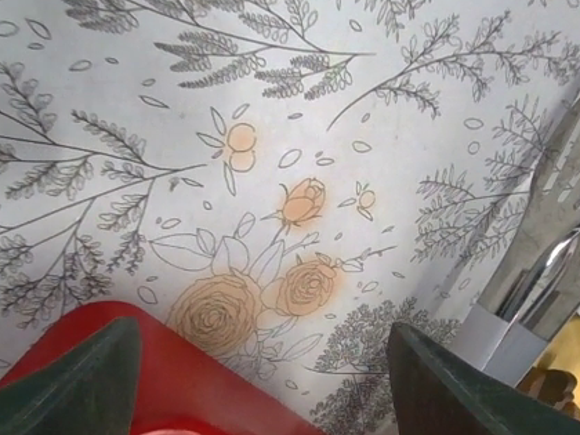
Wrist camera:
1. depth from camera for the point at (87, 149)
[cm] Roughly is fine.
18
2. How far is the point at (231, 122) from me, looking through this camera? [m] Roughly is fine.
0.20
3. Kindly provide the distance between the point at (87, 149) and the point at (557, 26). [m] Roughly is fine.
0.20
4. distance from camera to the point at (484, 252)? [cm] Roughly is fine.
29
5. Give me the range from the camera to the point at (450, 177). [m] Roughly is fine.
0.26
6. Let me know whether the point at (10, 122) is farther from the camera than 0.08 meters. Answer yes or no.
yes
